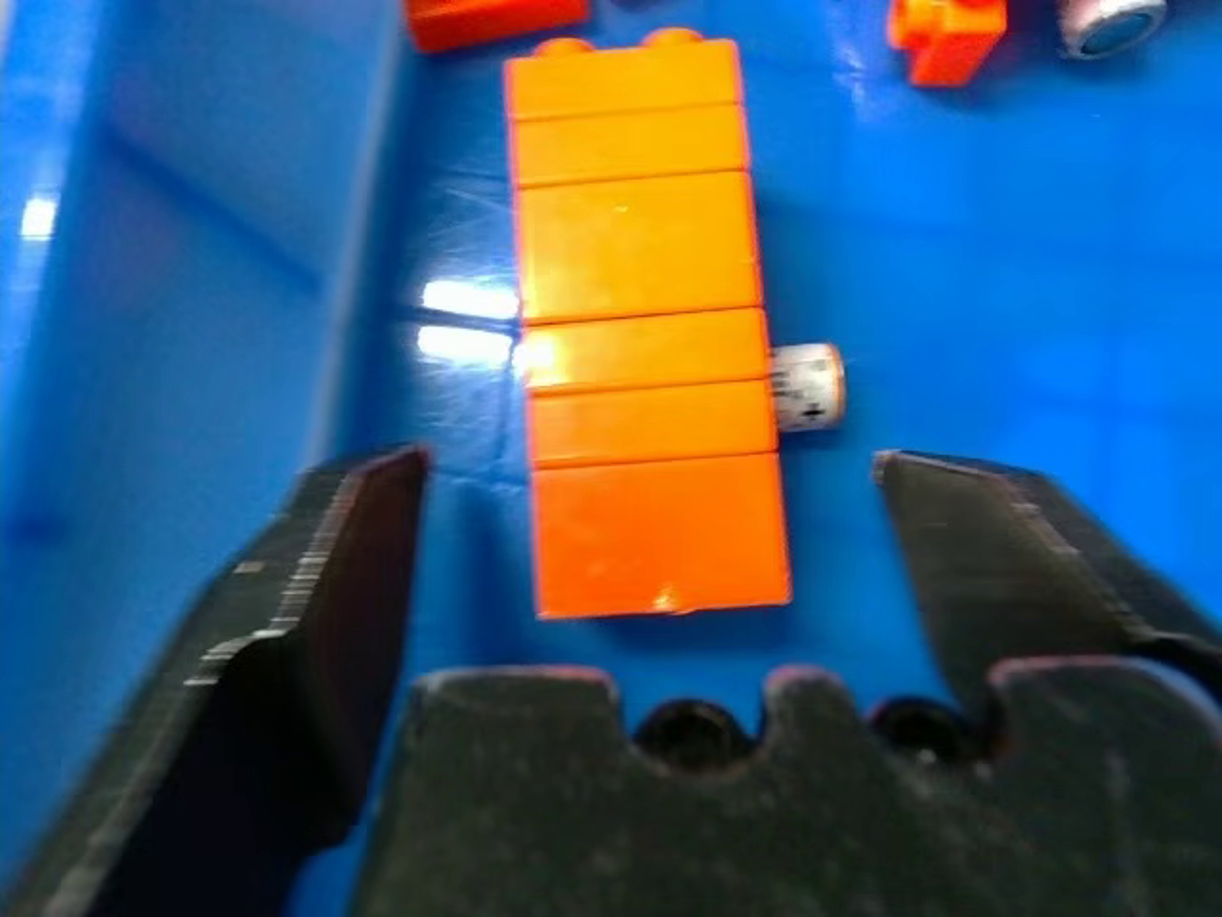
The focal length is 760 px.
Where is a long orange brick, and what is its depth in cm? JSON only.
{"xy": [642, 323], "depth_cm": 9.3}
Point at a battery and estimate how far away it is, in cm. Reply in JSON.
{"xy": [808, 386], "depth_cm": 10.6}
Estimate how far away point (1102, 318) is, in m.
0.119
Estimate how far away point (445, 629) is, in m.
0.111
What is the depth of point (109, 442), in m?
0.072
